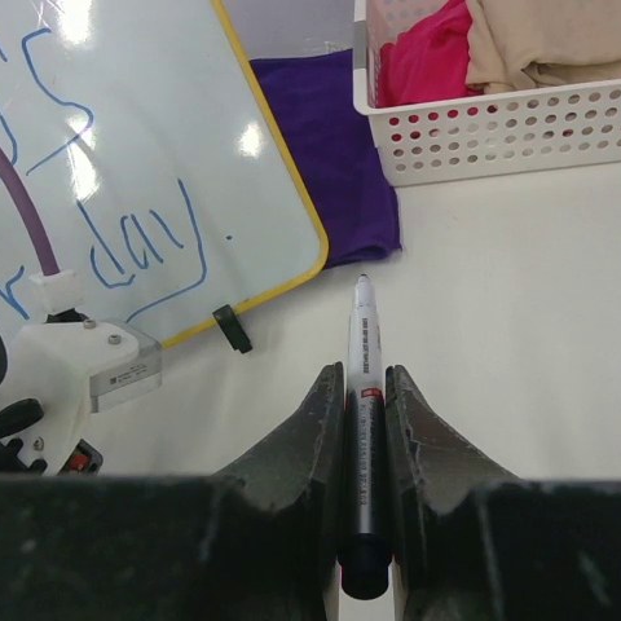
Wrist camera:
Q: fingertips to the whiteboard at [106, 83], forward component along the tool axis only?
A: Around 24.2 centimeters
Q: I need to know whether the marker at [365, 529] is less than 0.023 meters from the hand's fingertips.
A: No
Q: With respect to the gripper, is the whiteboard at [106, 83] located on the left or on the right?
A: Left
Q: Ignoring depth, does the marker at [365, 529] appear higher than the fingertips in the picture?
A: No
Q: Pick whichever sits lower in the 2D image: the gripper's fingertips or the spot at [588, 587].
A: The spot at [588, 587]
